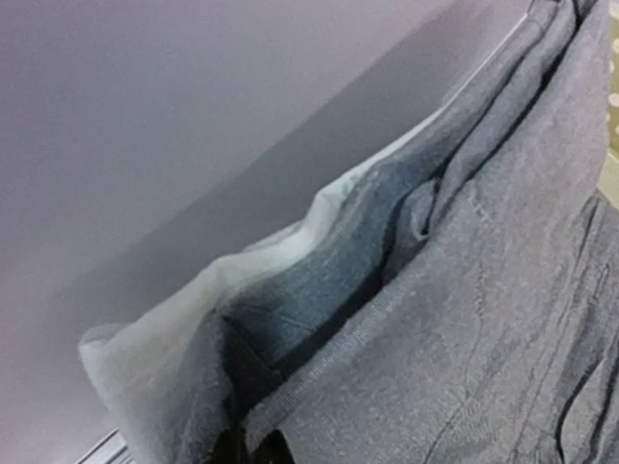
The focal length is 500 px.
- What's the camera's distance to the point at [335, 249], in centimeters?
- Its depth is about 11.9 cm.
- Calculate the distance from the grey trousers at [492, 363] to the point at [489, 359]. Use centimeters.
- I get 0.3 cm.
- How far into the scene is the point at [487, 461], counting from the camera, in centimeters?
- It's about 14.9 cm away.
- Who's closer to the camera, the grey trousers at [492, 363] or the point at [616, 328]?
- The nearer one is the grey trousers at [492, 363].
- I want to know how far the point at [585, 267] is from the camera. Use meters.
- It's 0.203 m away.
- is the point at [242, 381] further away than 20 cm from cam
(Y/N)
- N
